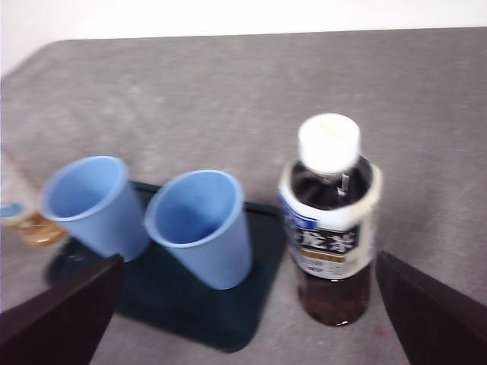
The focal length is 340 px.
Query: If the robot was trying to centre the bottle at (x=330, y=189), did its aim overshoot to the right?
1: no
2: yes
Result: 1
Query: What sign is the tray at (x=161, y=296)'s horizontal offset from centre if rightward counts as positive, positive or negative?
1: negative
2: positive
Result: 1
